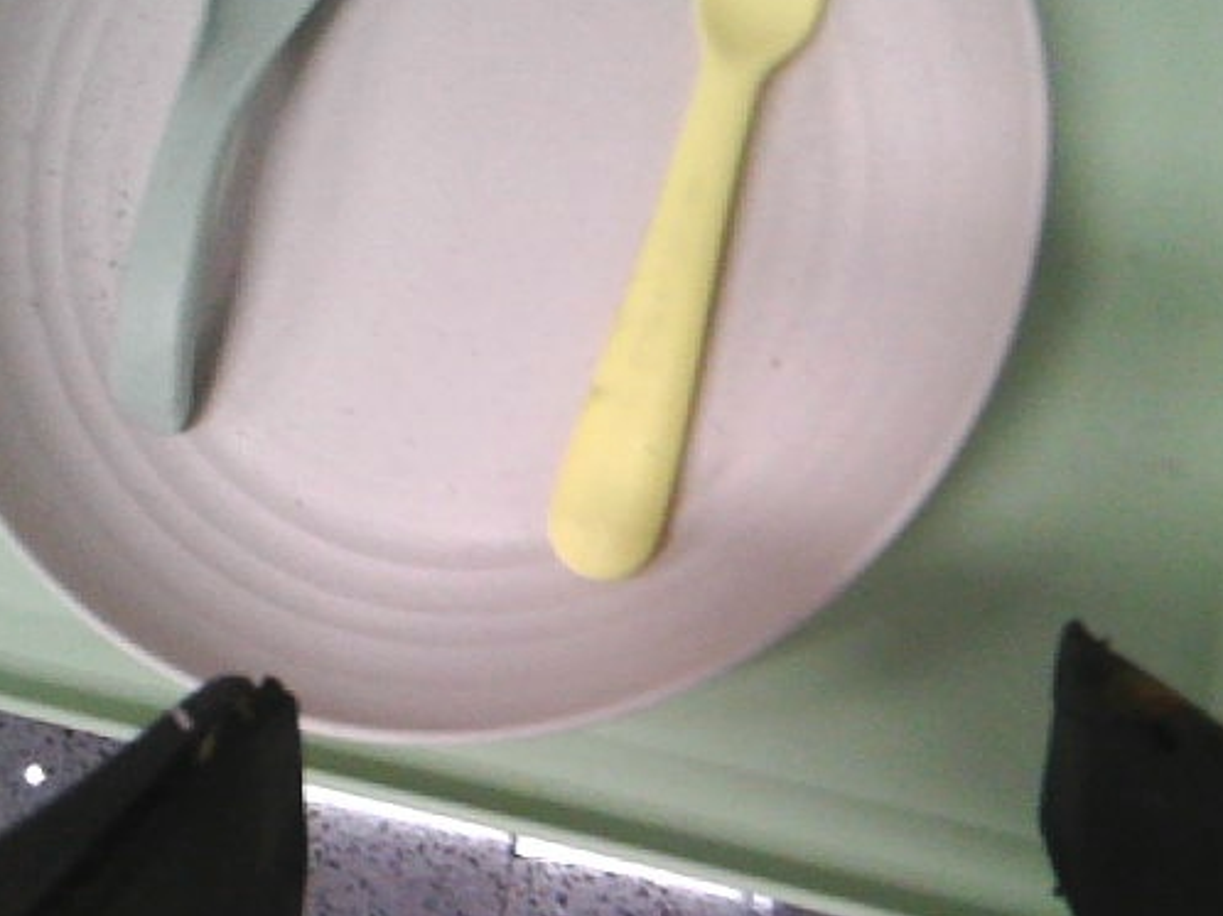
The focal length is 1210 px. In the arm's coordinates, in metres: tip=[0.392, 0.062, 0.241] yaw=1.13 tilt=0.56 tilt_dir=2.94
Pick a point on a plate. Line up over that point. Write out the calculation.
Plate: at (460, 141)
Spot straight below the gripper: (763, 702)
Error right in the picture ≈ -0.059 m
Error up in the picture ≈ 0.117 m
Picture right, in the arm's axes = (cos(yaw), sin(yaw)) = (cos(1.13), sin(1.13)) = (0.427, 0.904)
Picture up, in the arm's axes = (-sin(yaw), cos(yaw)) = (-0.904, 0.427)
Move = error right × picture right + error up × picture up = -0.059 × (0.427, 0.904) + 0.117 × (-0.904, 0.427) = (-0.131, -0.003) m
Goal = tip + move = (0.392, 0.062) + (-0.131, -0.003) = (0.261, 0.059) m
Distance to move = √((-0.131)² + (-0.003)²) = 0.131 m
Lined up before moving (within 0.02 m)? 0.131 ≥ 0.02, so no
